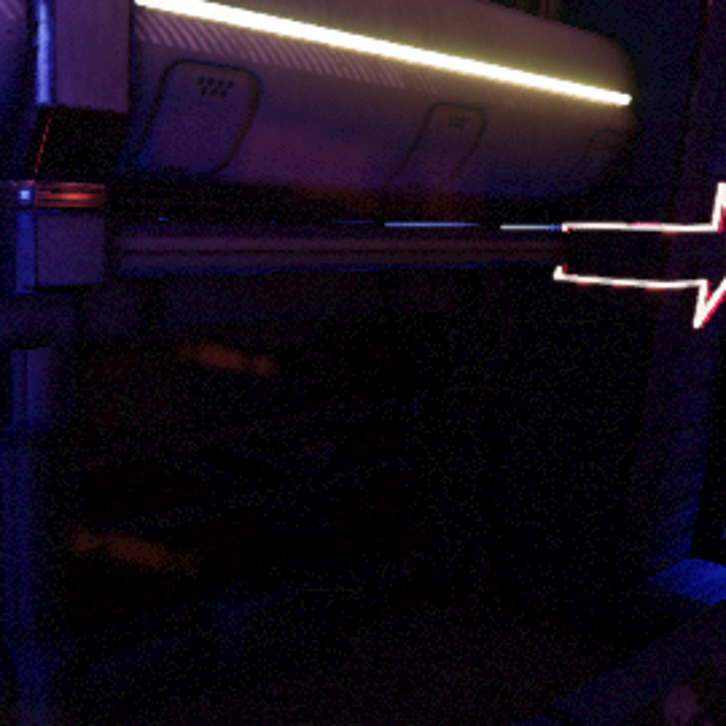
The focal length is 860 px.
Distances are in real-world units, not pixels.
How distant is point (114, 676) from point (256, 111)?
3.66m

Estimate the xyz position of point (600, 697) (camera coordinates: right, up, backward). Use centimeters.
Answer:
(122, -181, -483)

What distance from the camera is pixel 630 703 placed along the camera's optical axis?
4811 mm

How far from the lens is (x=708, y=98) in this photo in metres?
7.06

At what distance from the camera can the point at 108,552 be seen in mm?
5482

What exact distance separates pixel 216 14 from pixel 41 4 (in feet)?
3.31

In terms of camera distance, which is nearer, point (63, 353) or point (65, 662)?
point (63, 353)

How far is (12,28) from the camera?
10.6ft

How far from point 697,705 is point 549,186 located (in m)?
3.64

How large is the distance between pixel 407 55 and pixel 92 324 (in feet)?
7.63

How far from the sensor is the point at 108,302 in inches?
190

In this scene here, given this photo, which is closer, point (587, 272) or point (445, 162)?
point (445, 162)

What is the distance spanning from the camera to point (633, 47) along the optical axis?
714 centimetres

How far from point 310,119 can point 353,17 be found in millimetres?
583

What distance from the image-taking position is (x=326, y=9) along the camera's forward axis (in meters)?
4.60

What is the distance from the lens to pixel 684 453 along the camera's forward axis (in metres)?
8.58

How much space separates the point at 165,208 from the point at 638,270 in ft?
13.3

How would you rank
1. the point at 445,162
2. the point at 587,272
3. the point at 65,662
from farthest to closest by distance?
the point at 587,272 > the point at 445,162 > the point at 65,662

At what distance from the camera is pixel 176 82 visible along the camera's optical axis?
3920 mm

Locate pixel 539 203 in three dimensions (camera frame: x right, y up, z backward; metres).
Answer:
(1.24, 1.18, -7.14)

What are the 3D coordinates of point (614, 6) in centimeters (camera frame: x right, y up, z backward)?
(174, 260, -721)

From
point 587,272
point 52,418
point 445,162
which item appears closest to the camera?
point 52,418
